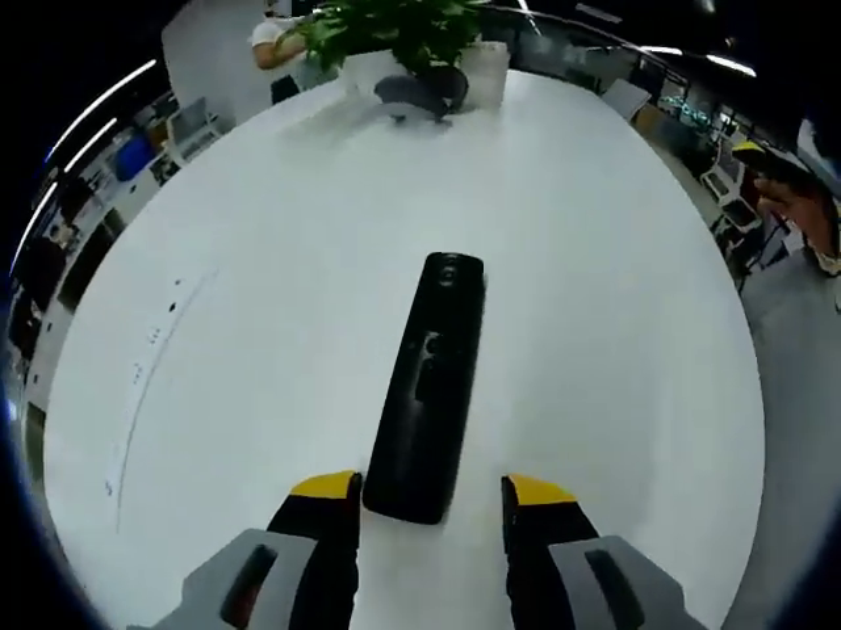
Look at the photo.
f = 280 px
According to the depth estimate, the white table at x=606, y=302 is 17.9 centimeters from the camera.
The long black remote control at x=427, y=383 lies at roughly 13.5 centimeters from the camera.
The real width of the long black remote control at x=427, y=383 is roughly 4.1 centimeters.
